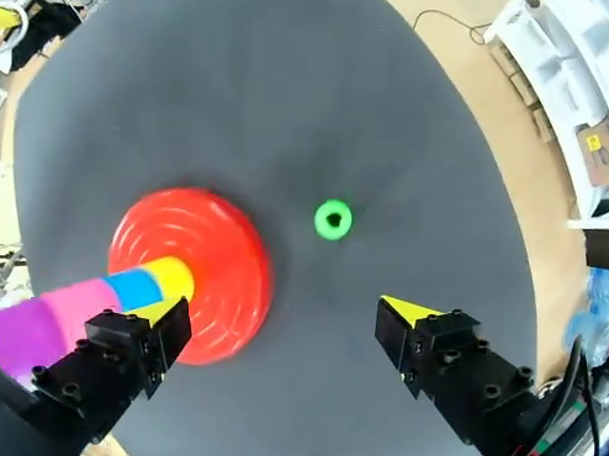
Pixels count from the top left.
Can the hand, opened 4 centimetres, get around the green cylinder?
yes
